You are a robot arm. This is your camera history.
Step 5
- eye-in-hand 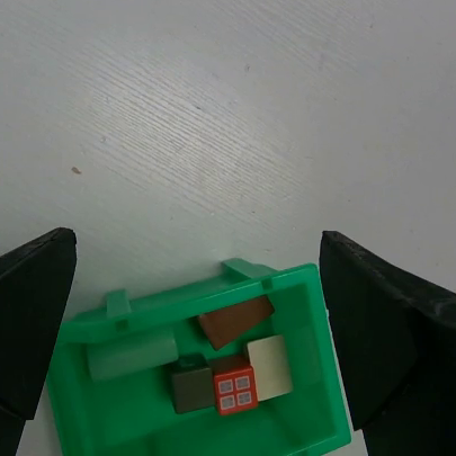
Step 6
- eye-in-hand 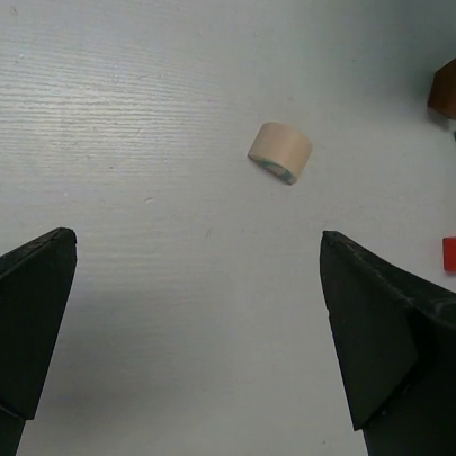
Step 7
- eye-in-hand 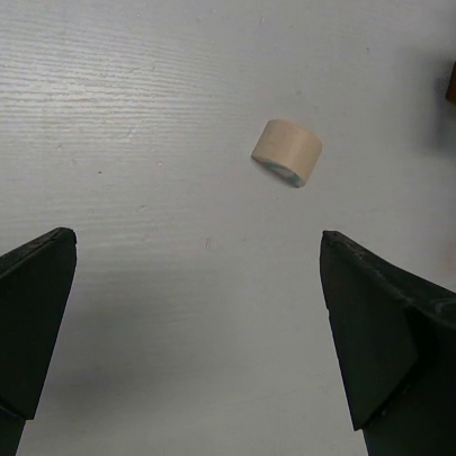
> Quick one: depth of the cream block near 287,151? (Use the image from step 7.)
~28.4 cm
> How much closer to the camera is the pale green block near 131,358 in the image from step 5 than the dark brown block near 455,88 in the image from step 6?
7.7 cm
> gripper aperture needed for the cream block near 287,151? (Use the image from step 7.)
~4.1 cm
